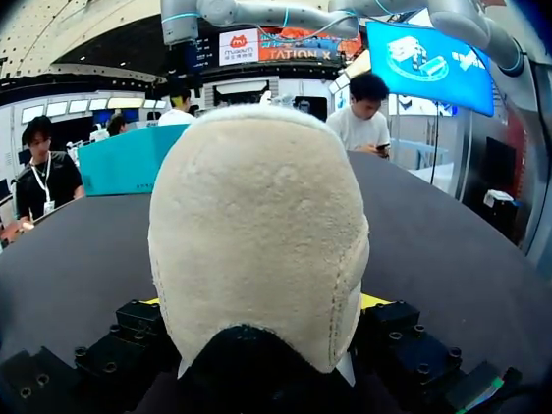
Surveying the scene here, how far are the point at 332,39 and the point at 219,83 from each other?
4077mm

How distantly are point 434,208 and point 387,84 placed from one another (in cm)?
139.7

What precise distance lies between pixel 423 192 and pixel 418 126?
12.733ft

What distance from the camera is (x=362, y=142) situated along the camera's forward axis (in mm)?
1242

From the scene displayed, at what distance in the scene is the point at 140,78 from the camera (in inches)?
195.00

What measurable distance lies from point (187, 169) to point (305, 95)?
7335 mm

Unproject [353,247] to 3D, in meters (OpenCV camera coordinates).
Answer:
(0.021, 0.011, 0.053)

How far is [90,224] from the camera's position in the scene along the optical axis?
250 millimetres

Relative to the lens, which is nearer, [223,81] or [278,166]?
[278,166]

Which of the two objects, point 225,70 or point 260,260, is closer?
point 260,260

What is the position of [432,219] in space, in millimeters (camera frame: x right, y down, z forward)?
(243, 17, 255)

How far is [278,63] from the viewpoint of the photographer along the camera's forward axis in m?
5.411

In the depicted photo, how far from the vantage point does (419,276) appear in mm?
151

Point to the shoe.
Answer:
[262,238]

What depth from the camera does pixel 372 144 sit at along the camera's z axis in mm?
1251

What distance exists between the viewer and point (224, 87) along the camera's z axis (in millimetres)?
6208

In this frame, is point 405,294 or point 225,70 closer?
point 405,294

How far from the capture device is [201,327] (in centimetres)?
4.9
